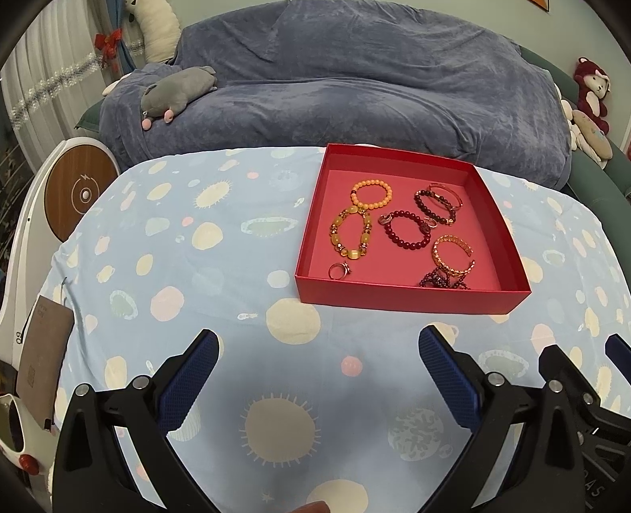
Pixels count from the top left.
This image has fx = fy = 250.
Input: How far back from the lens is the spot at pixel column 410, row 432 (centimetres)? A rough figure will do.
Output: About 16 centimetres
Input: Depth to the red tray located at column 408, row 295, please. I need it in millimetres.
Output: About 204 millimetres
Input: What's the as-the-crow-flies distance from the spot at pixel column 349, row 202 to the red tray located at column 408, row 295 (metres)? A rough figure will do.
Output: About 0.17 metres
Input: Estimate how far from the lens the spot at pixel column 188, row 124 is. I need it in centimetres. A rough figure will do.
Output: About 78 centimetres
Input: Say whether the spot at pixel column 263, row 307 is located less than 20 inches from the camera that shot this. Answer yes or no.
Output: Yes
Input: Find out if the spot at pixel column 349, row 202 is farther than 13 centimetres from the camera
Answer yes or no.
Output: Yes
